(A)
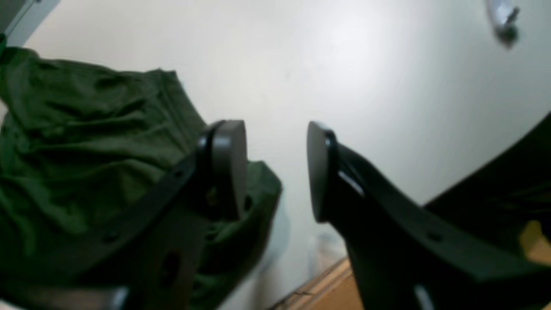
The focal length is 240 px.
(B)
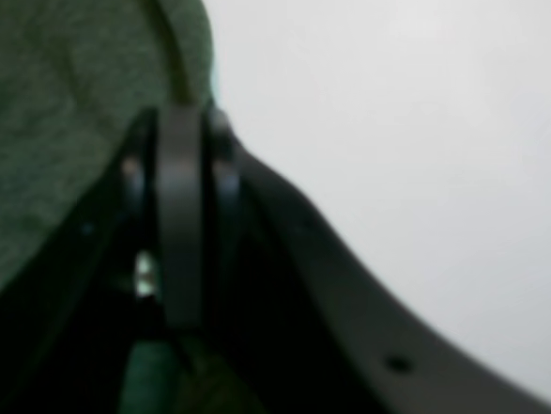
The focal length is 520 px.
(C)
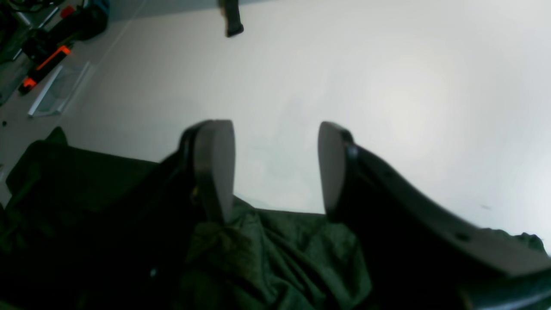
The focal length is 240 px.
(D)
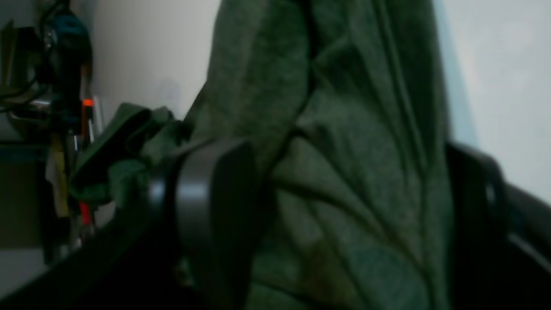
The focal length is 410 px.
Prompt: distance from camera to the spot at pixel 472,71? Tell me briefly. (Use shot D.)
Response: I'd estimate 0.11 meters.

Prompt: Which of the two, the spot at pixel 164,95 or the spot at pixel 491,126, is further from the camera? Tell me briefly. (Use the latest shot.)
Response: The spot at pixel 164,95 sits farther back.

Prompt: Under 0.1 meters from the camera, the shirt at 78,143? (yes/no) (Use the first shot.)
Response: no

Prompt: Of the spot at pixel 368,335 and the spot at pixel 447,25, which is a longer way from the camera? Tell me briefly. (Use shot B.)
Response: The spot at pixel 447,25, by depth.

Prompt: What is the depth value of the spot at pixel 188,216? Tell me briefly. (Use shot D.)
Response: It's roughly 0.08 meters from the lens.

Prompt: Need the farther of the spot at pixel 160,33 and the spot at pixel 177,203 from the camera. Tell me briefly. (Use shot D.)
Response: The spot at pixel 160,33, by depth.

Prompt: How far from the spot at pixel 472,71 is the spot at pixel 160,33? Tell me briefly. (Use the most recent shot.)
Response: It comes to 0.30 meters.

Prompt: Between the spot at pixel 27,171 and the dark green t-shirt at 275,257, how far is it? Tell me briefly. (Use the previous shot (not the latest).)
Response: Roughly 0.40 meters.

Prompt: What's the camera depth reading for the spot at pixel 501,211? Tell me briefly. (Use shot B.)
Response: I'd say 0.10 meters.

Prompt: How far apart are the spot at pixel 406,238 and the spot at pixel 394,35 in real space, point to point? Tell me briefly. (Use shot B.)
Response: Approximately 0.04 meters.

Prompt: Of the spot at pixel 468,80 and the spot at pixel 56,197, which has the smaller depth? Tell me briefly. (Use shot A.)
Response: The spot at pixel 468,80 is nearer.

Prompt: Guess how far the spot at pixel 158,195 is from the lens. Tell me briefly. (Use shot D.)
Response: Depth: 0.08 meters.

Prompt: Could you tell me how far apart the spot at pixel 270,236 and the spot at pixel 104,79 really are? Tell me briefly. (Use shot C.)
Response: It comes to 0.41 meters.

